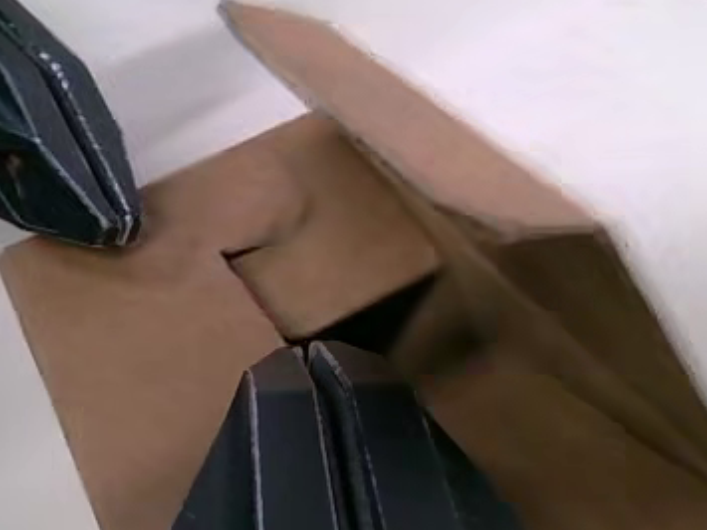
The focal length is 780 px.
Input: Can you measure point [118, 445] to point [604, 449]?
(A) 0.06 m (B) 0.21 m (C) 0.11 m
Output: A
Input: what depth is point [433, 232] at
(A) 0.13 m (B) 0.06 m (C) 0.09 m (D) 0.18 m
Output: A
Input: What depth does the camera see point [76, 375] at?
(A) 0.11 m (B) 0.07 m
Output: A
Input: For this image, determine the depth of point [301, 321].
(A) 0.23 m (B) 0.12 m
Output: B
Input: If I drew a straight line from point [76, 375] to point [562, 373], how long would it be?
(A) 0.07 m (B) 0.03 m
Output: A
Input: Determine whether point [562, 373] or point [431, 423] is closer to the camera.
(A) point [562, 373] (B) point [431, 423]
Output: B
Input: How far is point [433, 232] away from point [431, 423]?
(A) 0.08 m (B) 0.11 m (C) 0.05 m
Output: C
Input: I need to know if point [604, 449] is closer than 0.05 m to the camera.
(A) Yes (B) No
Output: B
